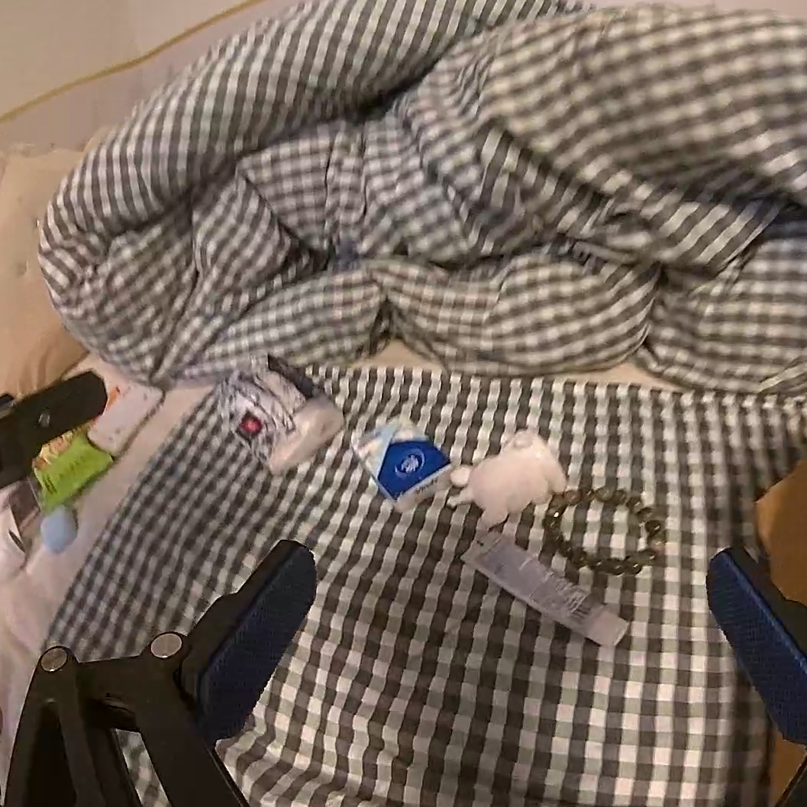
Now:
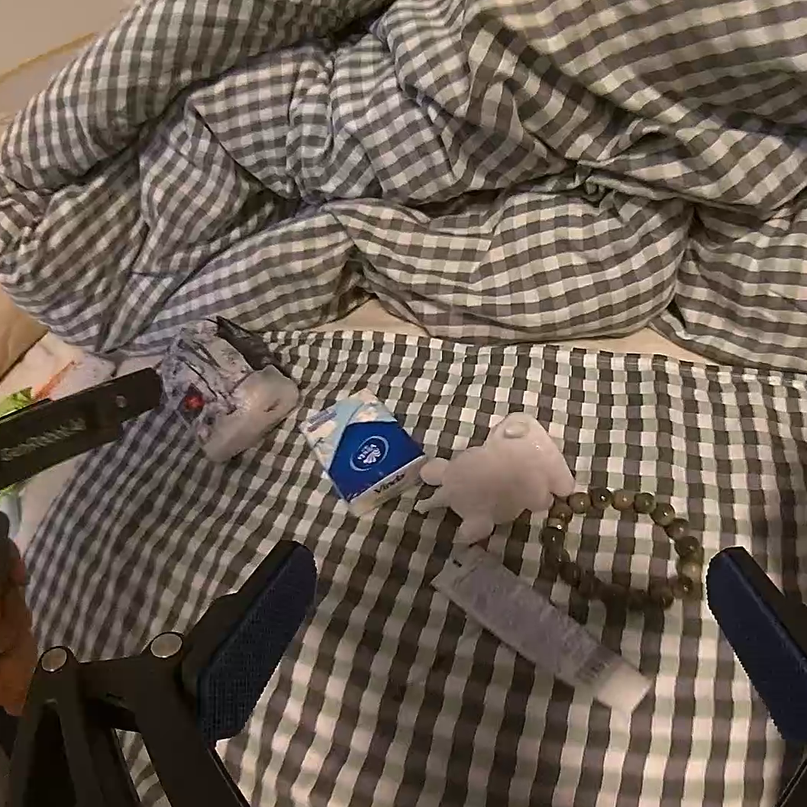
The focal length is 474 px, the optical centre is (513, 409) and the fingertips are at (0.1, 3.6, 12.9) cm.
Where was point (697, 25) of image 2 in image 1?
[656, 124]
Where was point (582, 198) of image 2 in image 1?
[570, 260]
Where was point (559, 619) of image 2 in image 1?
[557, 581]
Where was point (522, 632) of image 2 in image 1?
[531, 591]
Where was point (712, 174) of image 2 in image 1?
[671, 241]
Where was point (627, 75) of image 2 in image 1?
[603, 164]
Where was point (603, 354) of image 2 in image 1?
[589, 384]
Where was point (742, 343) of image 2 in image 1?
[702, 371]
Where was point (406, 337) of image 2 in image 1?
[431, 373]
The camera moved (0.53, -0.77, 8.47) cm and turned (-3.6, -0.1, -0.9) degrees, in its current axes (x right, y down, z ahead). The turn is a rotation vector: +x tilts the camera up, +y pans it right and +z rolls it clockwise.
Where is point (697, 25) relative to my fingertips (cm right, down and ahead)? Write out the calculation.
In image 1: (656, 124)
Lens distortion: too large to triangulate
Estimated depth ≈ 17.2 cm
Right of the camera ≈ 9.6 cm
Down from the camera ≈ -20.2 cm
Offset = (right, down, depth) - fingertips = (9.6, -20.2, 17.2) - (0.1, 3.6, 12.9) = (9.5, -23.8, 4.3) cm
Between the fingers? no
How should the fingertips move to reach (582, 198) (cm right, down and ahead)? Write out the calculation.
In image 1: (570, 260)
Lens distortion: too large to triangulate
Estimated depth ≈ 30.5 cm
Right of the camera ≈ 4.8 cm
Down from the camera ≈ -14.8 cm
Offset = (right, down, depth) - fingertips = (4.8, -14.8, 30.5) - (0.1, 3.6, 12.9) = (4.7, -18.4, 17.6) cm
Between the fingers? no
